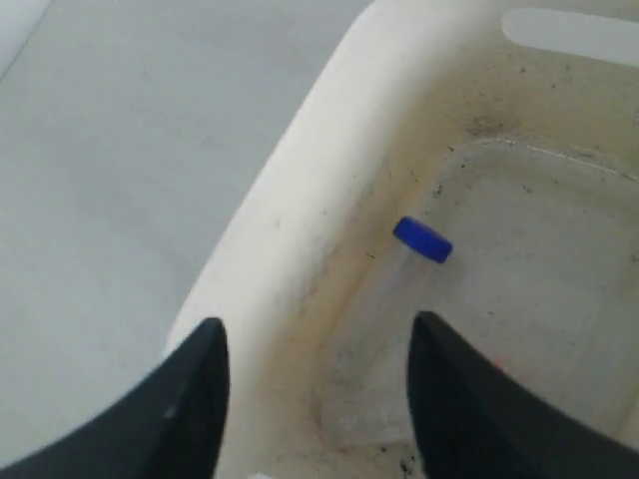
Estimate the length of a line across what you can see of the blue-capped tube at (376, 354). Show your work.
Physical span ≈ 13.5 cm
Opposite edges: (356, 444), (407, 216)
Span in pixels = √((407 − 356)² + (444 − 216)²) = 234 px
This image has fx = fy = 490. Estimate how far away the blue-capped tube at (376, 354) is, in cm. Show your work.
Distance from the camera = focal length × physical span ÷ span in pixels = 490 × 13.5 ÷ 234 = 28.3 cm
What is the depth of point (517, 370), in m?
0.267
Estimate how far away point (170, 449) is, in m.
0.068
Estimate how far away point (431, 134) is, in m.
0.305
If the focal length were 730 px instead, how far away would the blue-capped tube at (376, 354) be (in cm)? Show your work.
Distance from the camera = focal length × physical span ÷ span in pixels = 730 × 13.5 ÷ 234 = 42.1 cm
